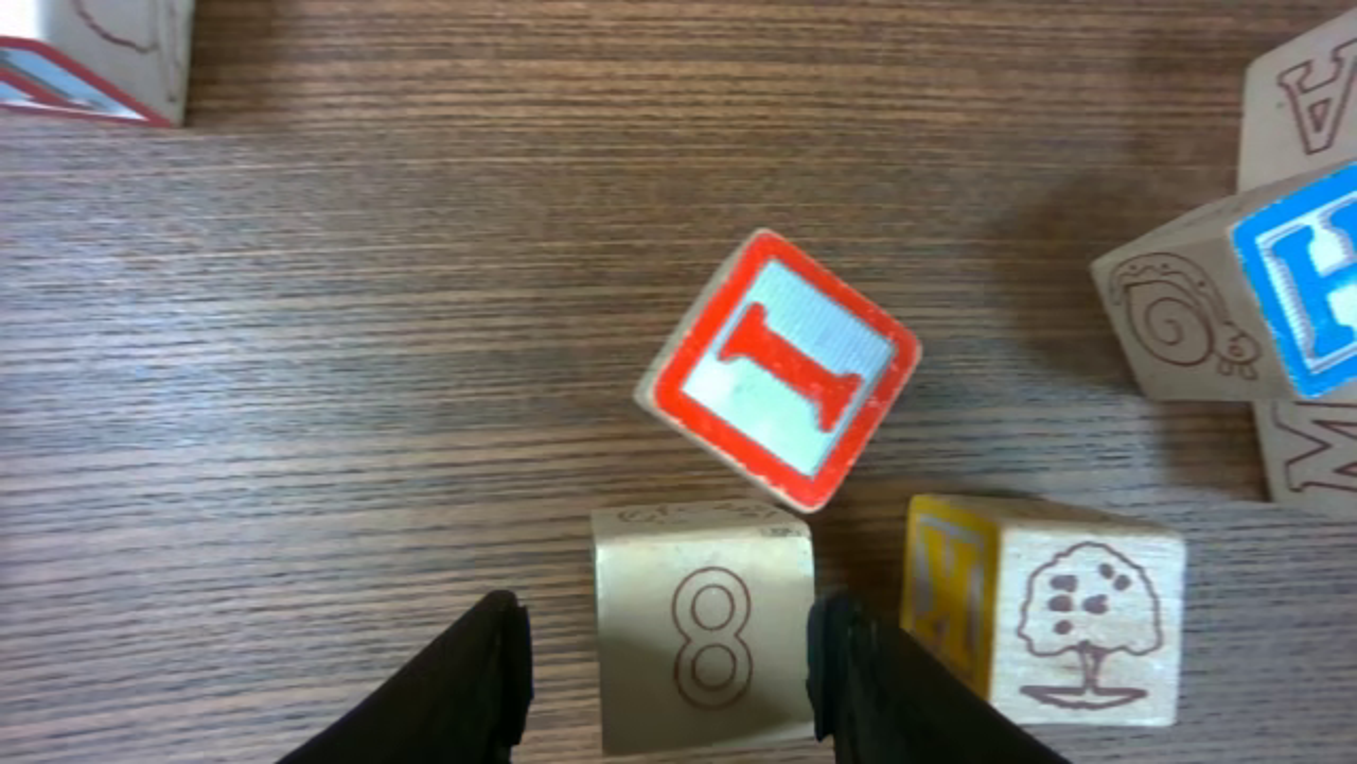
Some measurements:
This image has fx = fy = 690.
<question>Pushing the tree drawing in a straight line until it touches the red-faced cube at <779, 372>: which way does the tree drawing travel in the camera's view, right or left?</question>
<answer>Left</answer>
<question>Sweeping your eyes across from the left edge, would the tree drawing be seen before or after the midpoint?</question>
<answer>After</answer>
